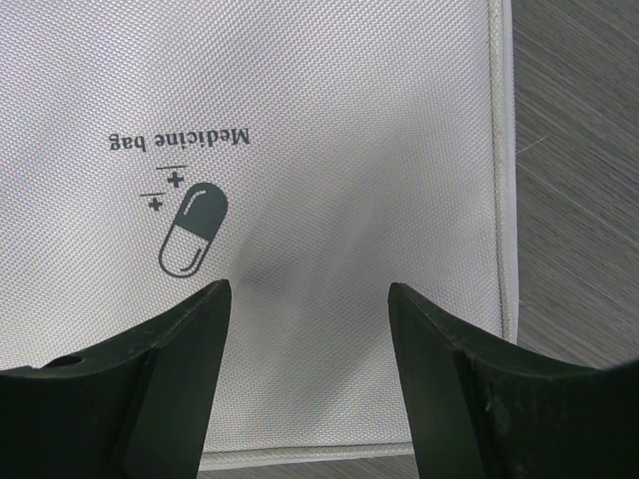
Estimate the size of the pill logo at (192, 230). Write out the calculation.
Real size ≈ 4.0 cm
Edges: (172, 275), (214, 185)
Size in pixels = √((214 - 172)² + (275 - 185)²) = 99 px
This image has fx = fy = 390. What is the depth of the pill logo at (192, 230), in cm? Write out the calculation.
Distance = focal length × real size / size in pixels = 390 × 4.0 / 99 = 15.8 cm
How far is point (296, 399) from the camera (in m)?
0.169
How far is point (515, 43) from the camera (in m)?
0.235
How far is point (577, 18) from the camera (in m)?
0.235
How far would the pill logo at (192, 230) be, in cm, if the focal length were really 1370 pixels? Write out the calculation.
Distance = focal length × real size / size in pixels = 1370 × 4.0 / 99 = 55.4 cm
